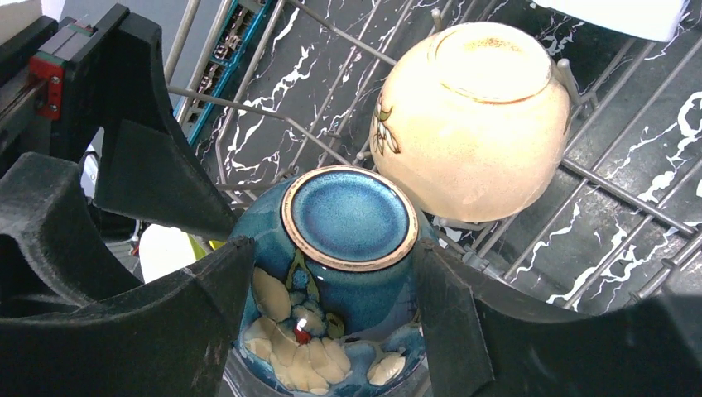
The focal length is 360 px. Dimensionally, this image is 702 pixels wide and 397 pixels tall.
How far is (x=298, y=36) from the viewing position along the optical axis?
1.193ft

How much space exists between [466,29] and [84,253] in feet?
0.606

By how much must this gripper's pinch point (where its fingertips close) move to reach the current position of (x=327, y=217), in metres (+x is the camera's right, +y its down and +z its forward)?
(-0.003, -0.011, 0.005)

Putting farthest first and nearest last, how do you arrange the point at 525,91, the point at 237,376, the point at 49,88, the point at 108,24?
the point at 237,376
the point at 525,91
the point at 108,24
the point at 49,88

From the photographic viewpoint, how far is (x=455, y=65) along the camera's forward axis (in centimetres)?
16.8

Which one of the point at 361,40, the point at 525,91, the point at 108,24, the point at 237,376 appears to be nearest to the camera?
the point at 108,24

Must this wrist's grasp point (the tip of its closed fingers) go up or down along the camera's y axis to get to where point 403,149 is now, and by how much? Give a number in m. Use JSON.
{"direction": "up", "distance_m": 0.045}

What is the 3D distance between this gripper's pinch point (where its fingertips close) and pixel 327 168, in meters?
0.040

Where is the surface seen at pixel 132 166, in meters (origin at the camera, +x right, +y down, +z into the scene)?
(-0.106, -0.017, 0.172)

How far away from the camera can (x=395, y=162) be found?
18.9 centimetres

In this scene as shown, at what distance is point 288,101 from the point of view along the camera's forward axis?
37.3cm

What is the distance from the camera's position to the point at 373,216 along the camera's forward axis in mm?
158

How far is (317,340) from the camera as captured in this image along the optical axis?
0.459 feet

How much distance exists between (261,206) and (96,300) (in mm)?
75

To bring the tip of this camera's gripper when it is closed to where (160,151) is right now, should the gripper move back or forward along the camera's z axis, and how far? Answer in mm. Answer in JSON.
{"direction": "forward", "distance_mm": 21}

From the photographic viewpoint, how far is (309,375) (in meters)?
0.143

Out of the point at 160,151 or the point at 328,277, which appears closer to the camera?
the point at 328,277

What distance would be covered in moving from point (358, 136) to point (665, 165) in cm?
22.8

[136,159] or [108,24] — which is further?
[136,159]

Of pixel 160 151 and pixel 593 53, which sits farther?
pixel 593 53

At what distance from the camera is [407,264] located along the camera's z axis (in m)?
0.146

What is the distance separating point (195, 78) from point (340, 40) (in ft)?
0.531

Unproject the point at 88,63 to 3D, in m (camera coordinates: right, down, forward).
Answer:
(-0.087, -0.046, 0.117)

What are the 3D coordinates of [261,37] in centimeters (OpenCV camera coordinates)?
(-9.8, -17.8, 38.6)

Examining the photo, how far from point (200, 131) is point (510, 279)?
378 mm

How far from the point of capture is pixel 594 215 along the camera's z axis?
25.1cm

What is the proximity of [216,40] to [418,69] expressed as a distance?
27.4cm
